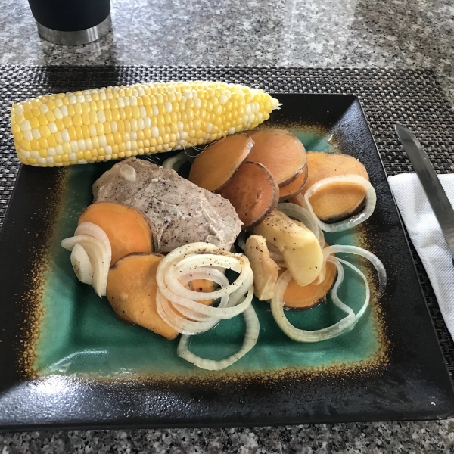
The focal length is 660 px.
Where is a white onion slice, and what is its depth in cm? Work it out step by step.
Pixel: (202, 260)
Edge pixels: (157, 271), (251, 284)
Span in the image = sqrt((251 - 157)^2 + (284 - 271)^2) = 95 px
Physical span: about 5.6 cm
Distance = focal length * physical span / span in the image = 660 * 5.6 / 95 = 38.9 cm
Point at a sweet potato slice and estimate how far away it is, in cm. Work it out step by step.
Pixel: (137, 292)
Edge pixels: (124, 256), (169, 340)
Span in the image = sqrt((169 - 124)^2 + (340 - 256)^2) = 95 px
Physical span: about 5.5 cm
Distance = focal length * physical span / span in the image = 660 * 5.5 / 95 = 38.2 cm
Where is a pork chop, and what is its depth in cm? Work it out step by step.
Pixel: (170, 206)
Edge pixels: (102, 175), (237, 234)
Span in the image = sqrt((237 - 102)^2 + (234 - 175)^2) = 147 px
Physical span: about 9.2 cm
Distance = focal length * physical span / span in the image = 660 * 9.2 / 147 = 41.3 cm
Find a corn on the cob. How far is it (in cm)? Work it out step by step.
Pixel: (132, 120)
Edge pixels: (13, 134), (277, 102)
Span in the image = sqrt((277 - 13)^2 + (134 - 102)^2) = 266 px
Physical span: about 18.0 cm
Distance = focal length * physical span / span in the image = 660 * 18.0 / 266 = 44.7 cm
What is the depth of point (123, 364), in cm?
36.8
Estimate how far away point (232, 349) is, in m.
0.38
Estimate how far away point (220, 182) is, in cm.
43.9
